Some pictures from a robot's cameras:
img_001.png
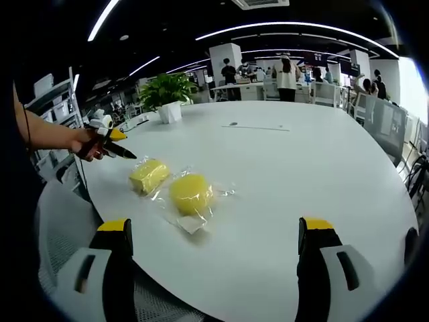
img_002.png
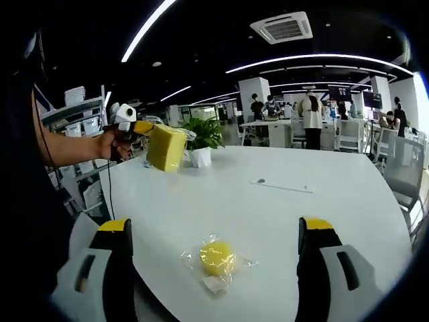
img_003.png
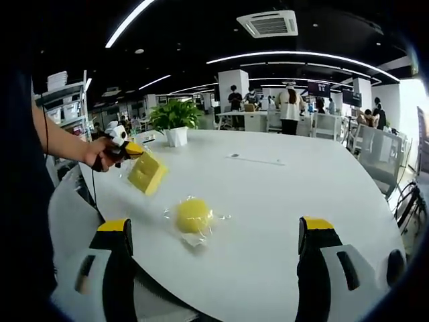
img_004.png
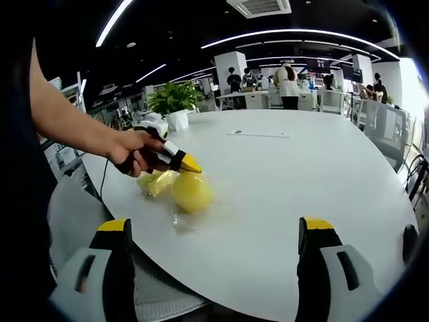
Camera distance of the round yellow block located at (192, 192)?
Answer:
about 266 mm
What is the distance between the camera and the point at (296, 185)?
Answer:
about 284 mm
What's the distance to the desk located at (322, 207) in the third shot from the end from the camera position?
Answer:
about 353 mm
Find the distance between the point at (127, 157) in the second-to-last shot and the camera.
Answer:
about 332 mm
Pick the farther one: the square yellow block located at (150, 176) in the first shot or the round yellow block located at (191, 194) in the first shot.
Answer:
the square yellow block
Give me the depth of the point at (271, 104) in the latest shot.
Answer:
about 3028 mm
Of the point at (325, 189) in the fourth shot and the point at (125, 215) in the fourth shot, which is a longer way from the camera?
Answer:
the point at (125, 215) in the fourth shot
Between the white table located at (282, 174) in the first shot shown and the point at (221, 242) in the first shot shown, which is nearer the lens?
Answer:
the point at (221, 242) in the first shot shown
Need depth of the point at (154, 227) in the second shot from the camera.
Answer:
about 415 mm
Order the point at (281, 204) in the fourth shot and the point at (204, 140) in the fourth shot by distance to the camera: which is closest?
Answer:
the point at (281, 204) in the fourth shot
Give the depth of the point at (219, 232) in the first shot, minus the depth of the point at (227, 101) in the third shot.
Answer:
-5641 mm
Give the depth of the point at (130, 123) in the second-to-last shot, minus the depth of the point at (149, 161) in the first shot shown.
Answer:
4908 mm
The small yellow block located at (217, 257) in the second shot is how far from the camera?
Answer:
about 250 mm
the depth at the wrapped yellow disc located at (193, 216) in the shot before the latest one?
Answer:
about 276 mm
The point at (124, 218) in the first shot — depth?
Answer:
about 250 mm
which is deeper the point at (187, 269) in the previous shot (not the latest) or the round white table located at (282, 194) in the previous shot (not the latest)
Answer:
the round white table located at (282, 194) in the previous shot (not the latest)
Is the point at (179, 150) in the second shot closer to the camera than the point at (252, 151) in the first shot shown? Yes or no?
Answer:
yes
